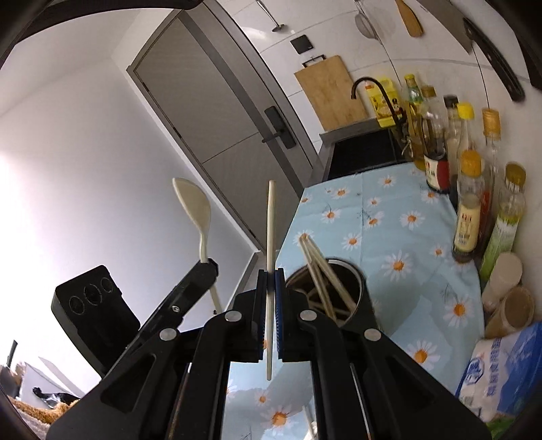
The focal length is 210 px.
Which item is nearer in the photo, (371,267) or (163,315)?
(163,315)

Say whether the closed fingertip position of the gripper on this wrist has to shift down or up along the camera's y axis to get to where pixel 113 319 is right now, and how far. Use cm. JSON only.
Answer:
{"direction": "down", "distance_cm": 5.6}

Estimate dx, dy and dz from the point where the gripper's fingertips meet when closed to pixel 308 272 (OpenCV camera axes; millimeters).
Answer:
(49, 25, 129)

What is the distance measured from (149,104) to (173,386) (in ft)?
5.895

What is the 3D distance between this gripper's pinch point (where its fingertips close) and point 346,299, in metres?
0.141

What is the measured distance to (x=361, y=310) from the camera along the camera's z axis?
18.2 centimetres

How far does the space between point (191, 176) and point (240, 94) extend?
0.804 metres

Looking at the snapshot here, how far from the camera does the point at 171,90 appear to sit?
44.51 inches

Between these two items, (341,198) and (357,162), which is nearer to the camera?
(341,198)

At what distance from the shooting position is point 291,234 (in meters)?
0.603

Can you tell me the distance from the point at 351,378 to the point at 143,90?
186.3 centimetres

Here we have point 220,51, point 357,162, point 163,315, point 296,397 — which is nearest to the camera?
point 163,315

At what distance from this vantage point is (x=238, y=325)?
7.5 cm

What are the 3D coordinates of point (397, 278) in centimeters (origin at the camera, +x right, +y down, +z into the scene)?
(23.9, 10.0, 32.4)

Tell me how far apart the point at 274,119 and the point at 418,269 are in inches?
42.56

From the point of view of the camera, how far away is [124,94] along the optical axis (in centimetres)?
108.4

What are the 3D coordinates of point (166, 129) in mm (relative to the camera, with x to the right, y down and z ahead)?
(-805, -748, 1372)

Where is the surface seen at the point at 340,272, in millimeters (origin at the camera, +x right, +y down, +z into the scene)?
(89, 58, 241)

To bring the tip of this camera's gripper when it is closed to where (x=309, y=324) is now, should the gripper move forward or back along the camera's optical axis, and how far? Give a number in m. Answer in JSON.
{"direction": "back", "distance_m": 0.055}

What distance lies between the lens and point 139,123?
122.5 centimetres

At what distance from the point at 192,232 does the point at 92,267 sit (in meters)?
0.826

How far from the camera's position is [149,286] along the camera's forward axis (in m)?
1.177

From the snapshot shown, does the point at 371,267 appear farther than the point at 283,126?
No

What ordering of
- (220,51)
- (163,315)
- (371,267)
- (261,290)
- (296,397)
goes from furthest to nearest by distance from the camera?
(220,51), (371,267), (296,397), (163,315), (261,290)

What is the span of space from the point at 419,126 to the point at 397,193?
0.200 m

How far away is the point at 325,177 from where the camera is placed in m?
0.754

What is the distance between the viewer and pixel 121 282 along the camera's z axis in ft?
3.356
